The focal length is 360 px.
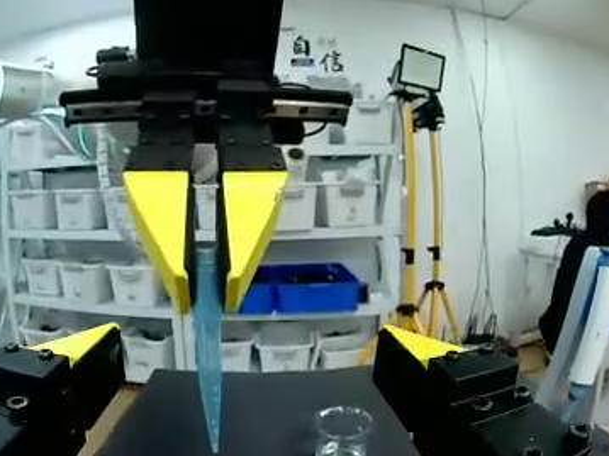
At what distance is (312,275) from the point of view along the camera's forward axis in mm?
2059

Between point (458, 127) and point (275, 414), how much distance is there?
241.9 centimetres

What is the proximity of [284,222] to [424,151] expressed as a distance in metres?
1.173

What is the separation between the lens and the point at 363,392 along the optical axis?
57.0 cm

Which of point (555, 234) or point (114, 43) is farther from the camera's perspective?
point (114, 43)

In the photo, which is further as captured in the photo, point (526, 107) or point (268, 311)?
point (526, 107)

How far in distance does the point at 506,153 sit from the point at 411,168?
1.309 meters

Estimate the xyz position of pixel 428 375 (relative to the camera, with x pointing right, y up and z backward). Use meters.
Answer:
(0.030, -0.035, -0.077)

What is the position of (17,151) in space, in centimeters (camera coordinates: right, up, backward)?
(-174.0, 45.0, -164.1)

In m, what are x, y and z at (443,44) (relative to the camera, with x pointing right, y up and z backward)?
(1.120, 1.364, -2.352)

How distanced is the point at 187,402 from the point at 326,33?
96.32 inches

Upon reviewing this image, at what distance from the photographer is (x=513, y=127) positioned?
7.993ft

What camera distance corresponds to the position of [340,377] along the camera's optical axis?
63.4 centimetres

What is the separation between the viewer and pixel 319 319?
2.096m

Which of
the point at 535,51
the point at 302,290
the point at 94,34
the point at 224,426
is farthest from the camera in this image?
the point at 535,51

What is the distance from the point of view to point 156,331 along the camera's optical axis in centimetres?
196.8

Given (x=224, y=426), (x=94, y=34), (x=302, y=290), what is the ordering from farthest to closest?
(x=94, y=34), (x=302, y=290), (x=224, y=426)

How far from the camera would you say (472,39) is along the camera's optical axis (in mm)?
2371

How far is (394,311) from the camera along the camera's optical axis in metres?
1.848

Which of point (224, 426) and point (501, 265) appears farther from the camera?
point (501, 265)

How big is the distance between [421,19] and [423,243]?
5.538 ft

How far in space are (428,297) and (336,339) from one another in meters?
0.668

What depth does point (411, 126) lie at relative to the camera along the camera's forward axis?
169.7 centimetres
